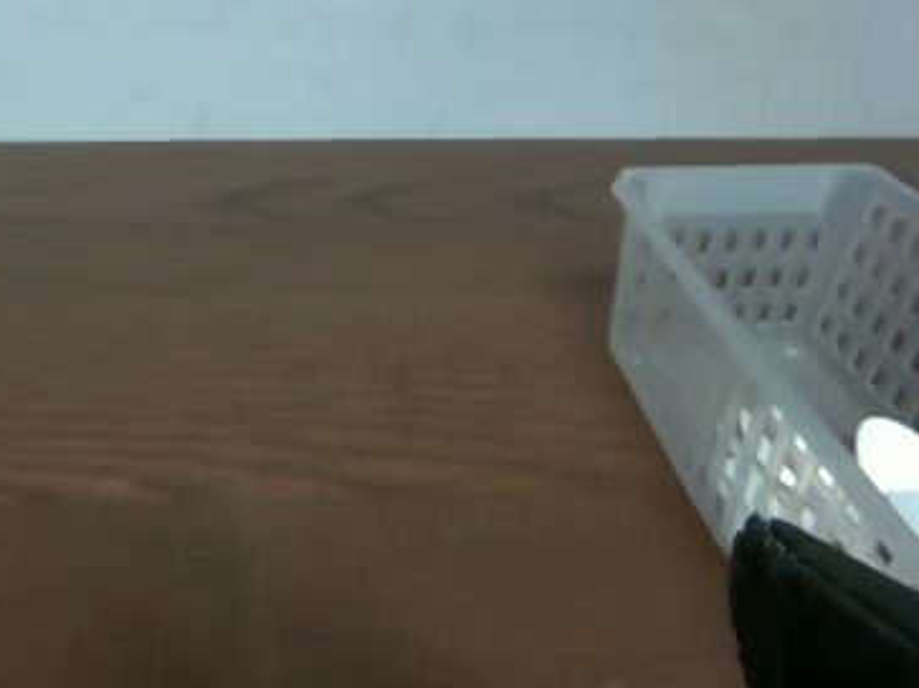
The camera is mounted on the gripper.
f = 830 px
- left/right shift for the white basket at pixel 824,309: Right 238 mm.
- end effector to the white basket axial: 282 mm.
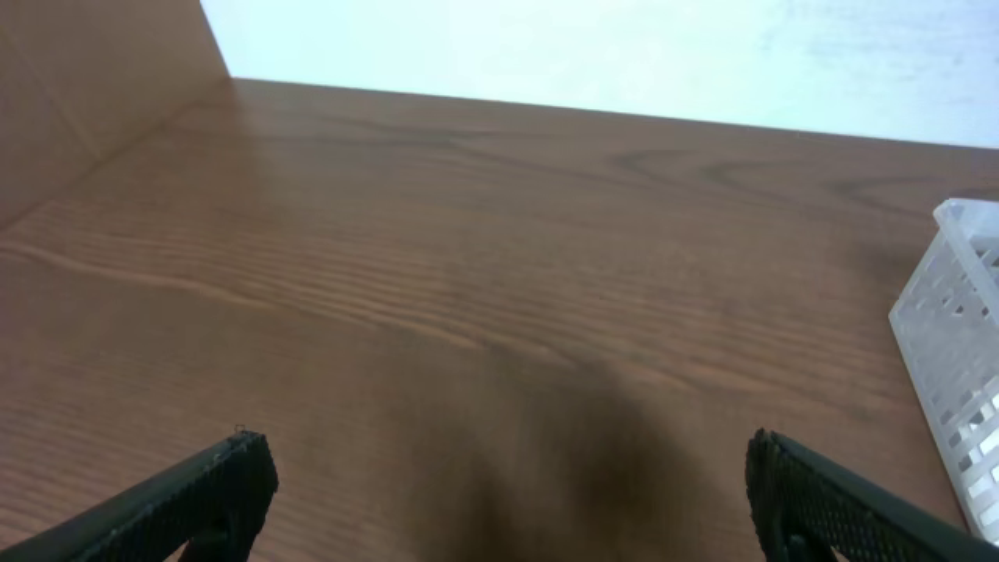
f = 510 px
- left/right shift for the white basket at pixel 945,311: Right 253 mm.
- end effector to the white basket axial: 180 mm.
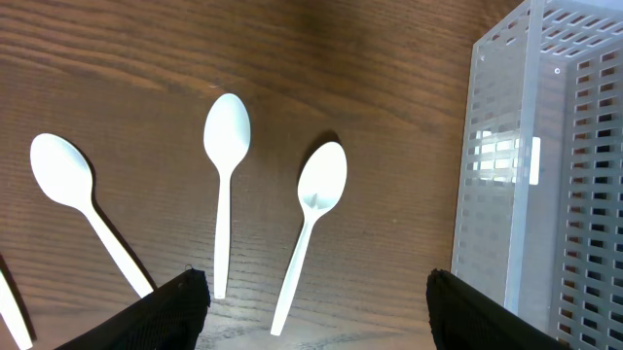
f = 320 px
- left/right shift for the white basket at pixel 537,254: Right 216 mm.
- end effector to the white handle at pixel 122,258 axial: 125 mm.
